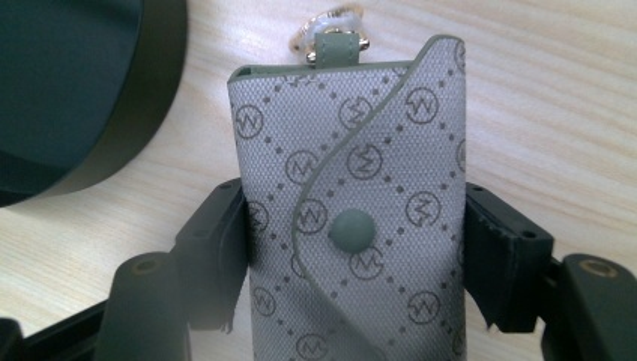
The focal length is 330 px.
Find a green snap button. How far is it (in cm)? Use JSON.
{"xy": [353, 229], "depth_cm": 7.8}
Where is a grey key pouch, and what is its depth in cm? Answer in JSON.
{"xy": [353, 187], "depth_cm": 7.8}
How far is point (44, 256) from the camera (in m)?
0.150
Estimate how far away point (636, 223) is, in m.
0.128
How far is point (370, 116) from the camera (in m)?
0.075
